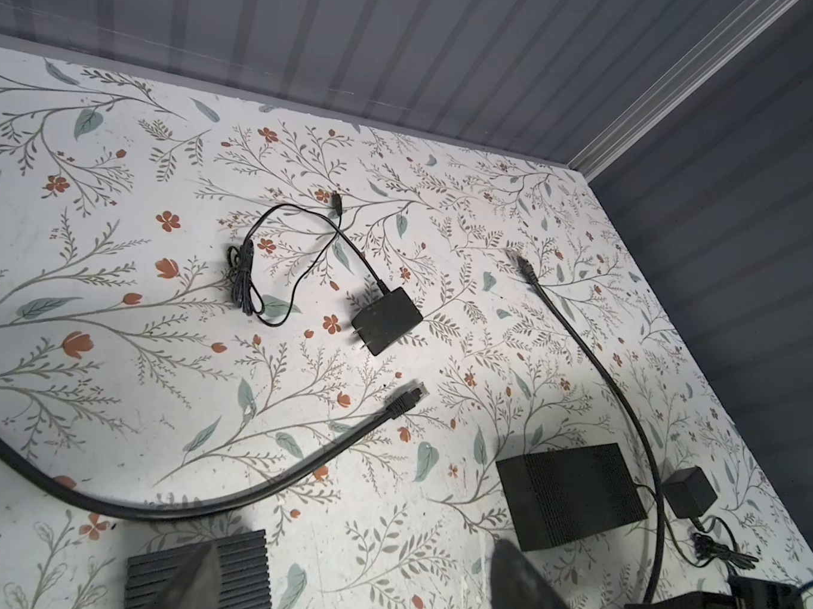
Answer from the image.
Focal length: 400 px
the black ribbed box located at (x=570, y=492) depth from viewpoint: 33.6 centimeters.
width (the small black adapter located at (x=387, y=318)): 3.4 centimeters.
the small black adapter located at (x=387, y=318) tip-to-tip length: 5.3 centimeters.
